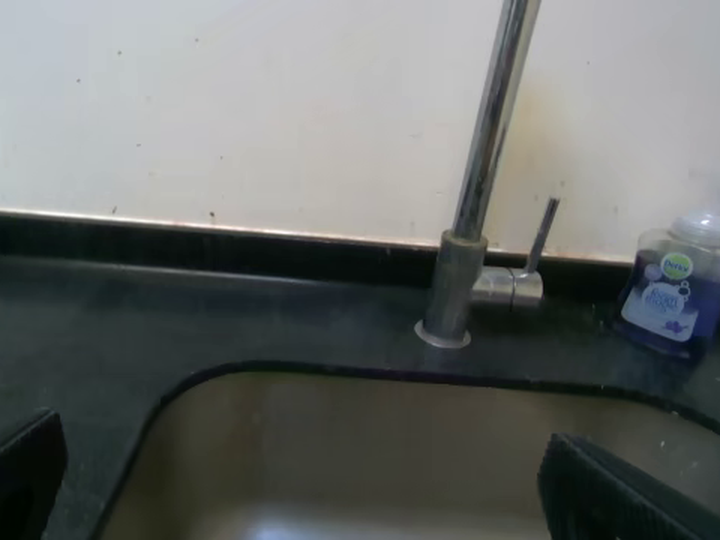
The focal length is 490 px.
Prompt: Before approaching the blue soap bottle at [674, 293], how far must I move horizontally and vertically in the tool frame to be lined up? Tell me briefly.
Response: Move 30.1 centimetres right and 12.7 centimetres down.

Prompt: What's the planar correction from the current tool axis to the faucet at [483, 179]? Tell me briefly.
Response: Move the gripper 12.6 centimetres right and 3.1 centimetres down.

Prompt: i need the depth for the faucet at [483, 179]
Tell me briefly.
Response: Its depth is about 35.6 centimetres.

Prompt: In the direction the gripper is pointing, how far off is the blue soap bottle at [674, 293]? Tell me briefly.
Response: Roughly 28.2 centimetres ahead of the tips.

